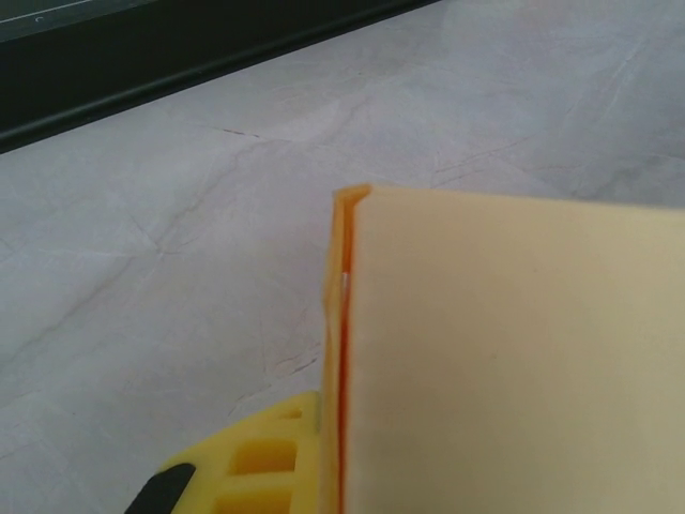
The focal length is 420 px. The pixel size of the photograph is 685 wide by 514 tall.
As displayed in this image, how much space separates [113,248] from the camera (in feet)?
0.516

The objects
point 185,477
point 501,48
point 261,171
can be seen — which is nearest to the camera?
point 185,477

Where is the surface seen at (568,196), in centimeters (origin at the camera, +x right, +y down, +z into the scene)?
(9.9, -2.6, 17.8)

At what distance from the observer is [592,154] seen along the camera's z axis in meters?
0.193

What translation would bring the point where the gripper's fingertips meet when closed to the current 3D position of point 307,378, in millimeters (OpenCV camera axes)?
(-10, 3, 41)

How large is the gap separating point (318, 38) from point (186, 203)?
0.129m

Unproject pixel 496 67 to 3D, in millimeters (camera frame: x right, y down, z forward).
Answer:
(87, -103, 227)

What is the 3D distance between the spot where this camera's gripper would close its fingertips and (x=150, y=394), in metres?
0.069

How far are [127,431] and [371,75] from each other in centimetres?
19.3

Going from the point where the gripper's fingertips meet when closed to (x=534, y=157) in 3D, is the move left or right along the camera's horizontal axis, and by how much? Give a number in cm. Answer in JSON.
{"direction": "right", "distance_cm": 9.0}

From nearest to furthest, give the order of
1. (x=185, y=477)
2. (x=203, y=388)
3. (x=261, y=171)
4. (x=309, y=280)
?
(x=185, y=477), (x=203, y=388), (x=309, y=280), (x=261, y=171)

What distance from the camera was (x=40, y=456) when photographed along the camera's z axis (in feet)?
0.391

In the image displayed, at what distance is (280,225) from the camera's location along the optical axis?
6.53 inches

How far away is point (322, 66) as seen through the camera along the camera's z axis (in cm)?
22.2

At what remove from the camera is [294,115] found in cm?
20.1

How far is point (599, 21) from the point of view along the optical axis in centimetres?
25.6

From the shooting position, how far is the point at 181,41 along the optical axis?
194mm

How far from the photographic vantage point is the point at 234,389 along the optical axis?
0.131 meters

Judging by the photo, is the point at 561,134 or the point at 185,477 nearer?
the point at 185,477

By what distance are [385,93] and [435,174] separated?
2.26 inches

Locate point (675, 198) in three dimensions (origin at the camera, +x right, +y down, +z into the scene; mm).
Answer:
(147, -26, 180)

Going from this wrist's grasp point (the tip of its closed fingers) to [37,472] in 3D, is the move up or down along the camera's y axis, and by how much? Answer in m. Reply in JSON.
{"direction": "down", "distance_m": 0.025}

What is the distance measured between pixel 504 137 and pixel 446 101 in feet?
0.115

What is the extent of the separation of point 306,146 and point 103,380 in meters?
0.122

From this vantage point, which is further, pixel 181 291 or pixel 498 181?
pixel 498 181

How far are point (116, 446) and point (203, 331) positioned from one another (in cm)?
4.1

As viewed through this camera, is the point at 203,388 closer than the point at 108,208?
Yes
